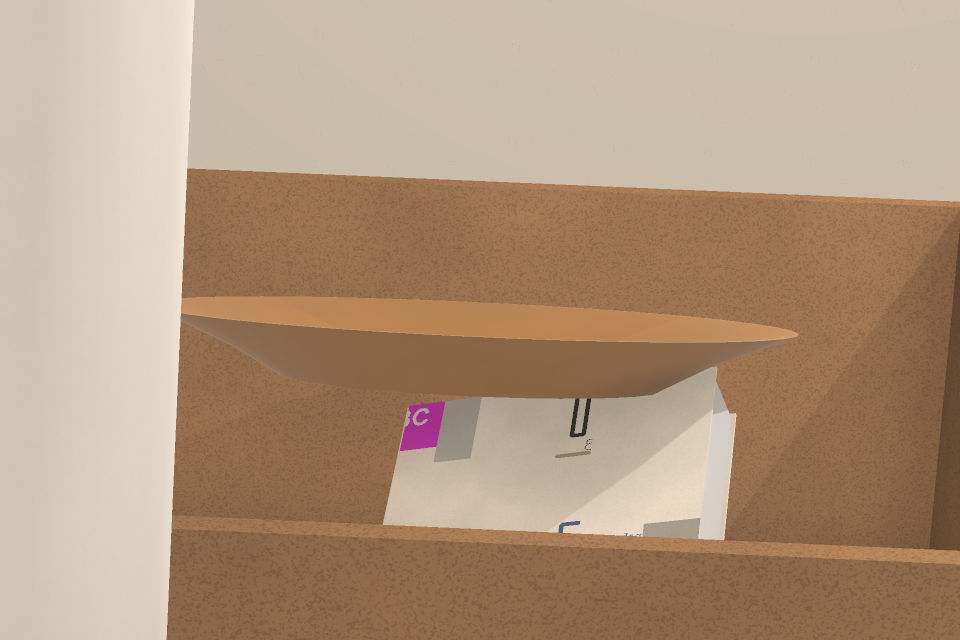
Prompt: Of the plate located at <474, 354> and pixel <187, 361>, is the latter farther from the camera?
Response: Yes.

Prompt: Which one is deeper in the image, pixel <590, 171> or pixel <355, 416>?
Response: Pixel <590, 171>.

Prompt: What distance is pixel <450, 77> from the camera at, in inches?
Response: 175.7 inches.

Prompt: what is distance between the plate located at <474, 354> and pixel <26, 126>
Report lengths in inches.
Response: 14.2 inches.

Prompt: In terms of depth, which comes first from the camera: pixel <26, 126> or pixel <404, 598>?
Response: Pixel <26, 126>.

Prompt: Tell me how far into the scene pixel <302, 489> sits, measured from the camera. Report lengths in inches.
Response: 42.2 inches.

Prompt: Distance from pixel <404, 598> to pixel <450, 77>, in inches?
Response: 151.0 inches.

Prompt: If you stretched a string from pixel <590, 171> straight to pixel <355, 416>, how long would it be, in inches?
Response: 136.0 inches.

